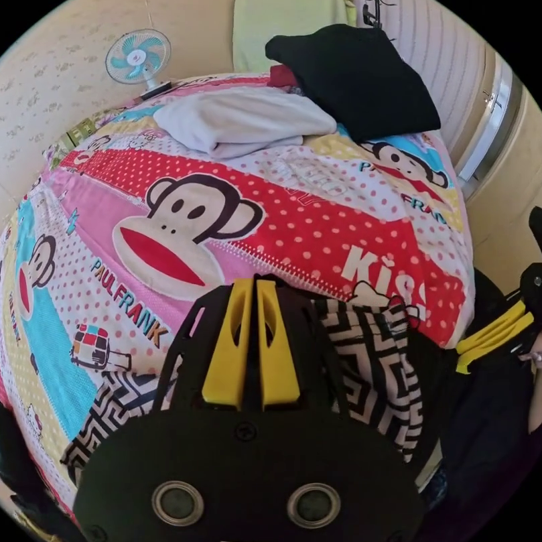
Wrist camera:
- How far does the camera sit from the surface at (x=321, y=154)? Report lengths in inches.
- 9.5in, roughly.
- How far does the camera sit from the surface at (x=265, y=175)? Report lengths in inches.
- 8.4in, roughly.
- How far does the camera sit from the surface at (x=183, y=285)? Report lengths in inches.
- 6.1in, roughly.
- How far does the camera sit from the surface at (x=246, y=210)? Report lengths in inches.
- 7.4in, roughly.
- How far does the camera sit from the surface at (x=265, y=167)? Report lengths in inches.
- 8.8in, roughly.
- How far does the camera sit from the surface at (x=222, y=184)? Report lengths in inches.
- 8.2in, roughly.
